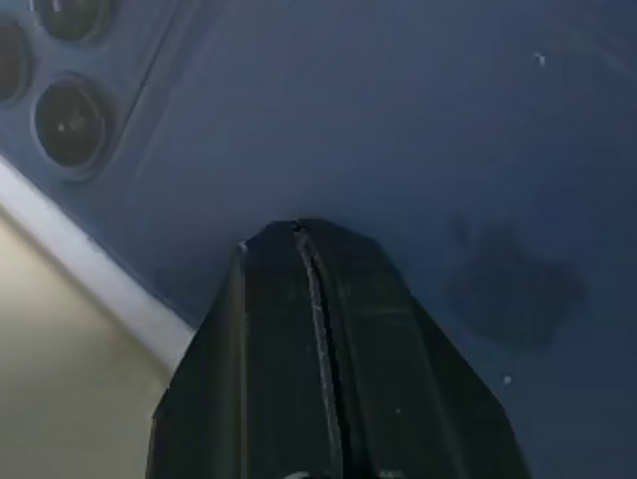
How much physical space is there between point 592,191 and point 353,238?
0.097 feet

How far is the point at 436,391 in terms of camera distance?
67mm

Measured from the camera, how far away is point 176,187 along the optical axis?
0.363 feet

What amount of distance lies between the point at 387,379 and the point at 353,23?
4.9 cm

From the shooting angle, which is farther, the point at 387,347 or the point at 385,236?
the point at 385,236

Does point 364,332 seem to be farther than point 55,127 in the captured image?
No

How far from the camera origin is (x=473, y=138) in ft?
0.302

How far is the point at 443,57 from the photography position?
0.091 m

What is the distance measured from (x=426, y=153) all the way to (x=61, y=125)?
0.063 m

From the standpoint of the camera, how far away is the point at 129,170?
115mm

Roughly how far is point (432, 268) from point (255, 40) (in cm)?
3.8

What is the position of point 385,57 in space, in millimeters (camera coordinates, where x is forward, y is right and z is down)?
(93, 8, -23)

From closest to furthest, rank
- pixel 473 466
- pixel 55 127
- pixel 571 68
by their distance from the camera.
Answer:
pixel 473 466 < pixel 571 68 < pixel 55 127

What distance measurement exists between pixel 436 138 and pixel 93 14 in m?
0.057

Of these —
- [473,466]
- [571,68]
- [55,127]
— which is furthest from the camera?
[55,127]

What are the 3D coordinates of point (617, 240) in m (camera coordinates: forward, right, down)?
(0.091, 0.034, 0.000)

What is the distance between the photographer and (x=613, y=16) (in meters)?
0.085

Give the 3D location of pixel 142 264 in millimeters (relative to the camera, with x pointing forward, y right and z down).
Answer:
(119, -29, 4)

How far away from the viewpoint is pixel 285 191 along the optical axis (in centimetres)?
10.1

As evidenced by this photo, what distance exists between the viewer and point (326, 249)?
0.080 meters

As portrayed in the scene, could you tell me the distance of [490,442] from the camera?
0.212 ft

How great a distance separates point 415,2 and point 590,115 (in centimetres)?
2.4
